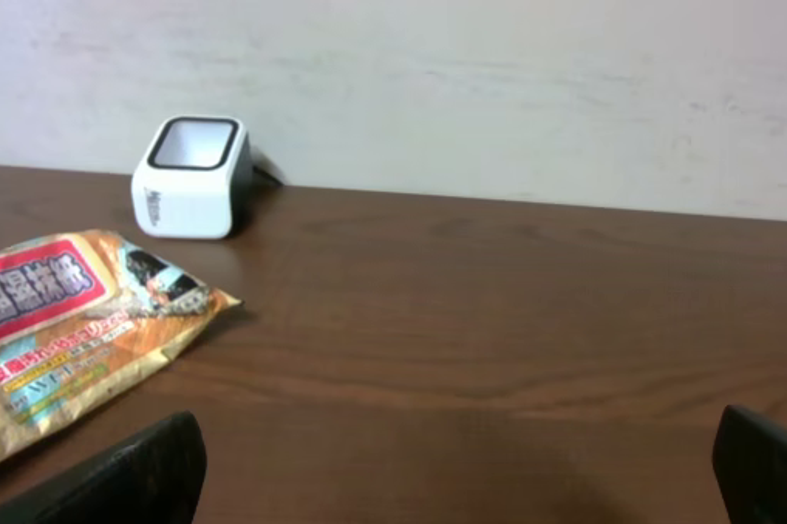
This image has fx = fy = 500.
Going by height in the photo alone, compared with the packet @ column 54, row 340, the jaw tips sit lower.
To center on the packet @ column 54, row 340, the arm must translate left.
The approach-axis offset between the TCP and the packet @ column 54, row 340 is 6.7 inches.
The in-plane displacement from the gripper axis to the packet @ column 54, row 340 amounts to 9.0 inches left and 3.2 inches down.
